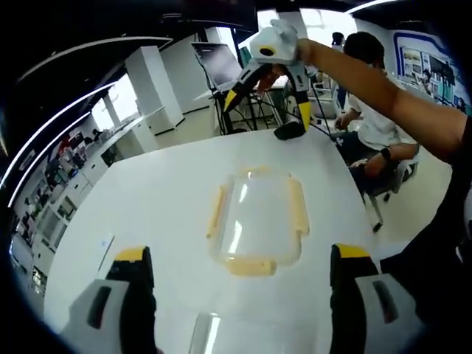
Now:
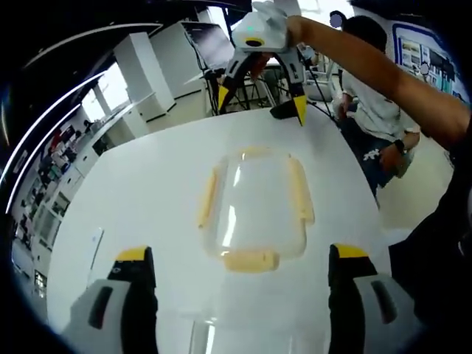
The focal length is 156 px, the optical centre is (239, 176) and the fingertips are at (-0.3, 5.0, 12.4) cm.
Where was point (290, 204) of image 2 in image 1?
[289, 218]
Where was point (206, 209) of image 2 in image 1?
[213, 221]
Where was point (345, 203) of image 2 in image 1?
[338, 218]
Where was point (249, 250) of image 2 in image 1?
[251, 257]
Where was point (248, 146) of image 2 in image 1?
[254, 166]
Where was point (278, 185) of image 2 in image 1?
[279, 201]
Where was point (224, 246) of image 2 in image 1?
[230, 253]
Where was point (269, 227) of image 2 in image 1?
[269, 238]
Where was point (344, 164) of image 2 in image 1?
[340, 183]
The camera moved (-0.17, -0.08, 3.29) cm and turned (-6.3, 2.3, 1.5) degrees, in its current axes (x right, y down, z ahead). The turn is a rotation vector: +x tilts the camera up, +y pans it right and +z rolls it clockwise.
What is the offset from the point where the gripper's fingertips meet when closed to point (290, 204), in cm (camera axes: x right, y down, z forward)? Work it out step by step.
Same point in image 1: (289, 218)
Lens distortion: small
Corrected for the turn = (289, 218) rotated by (6.3, -2.3, -1.5) degrees = (282, 198)
Disparity in x = 282 - 290 = -8 px, too small to triangulate
Estimated depth ≈ 21.3 cm
Right of the camera ≈ 7.4 cm
Down from the camera ≈ 4.0 cm
Offset = (right, down, depth) - fingertips = (7.4, 4.0, 21.3) - (-0.3, 5.0, 12.4) = (7.7, -1.0, 8.9) cm
Between the fingers? no
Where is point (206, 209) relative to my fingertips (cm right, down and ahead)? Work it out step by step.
Same point in image 1: (213, 221)
Lens distortion: small
Corrected for the turn = (213, 221) rotated by (6.3, -2.3, -1.5) degrees = (208, 204)
Disparity in y = 204 - 209 = -5 px, too small to triangulate
Estimated depth ≈ 23.6 cm
Right of the camera ≈ -5.2 cm
Down from the camera ≈ 5.1 cm
Offset = (right, down, depth) - fingertips = (-5.2, 5.1, 23.6) - (-0.3, 5.0, 12.4) = (-4.9, 0.1, 11.2) cm
Between the fingers? no
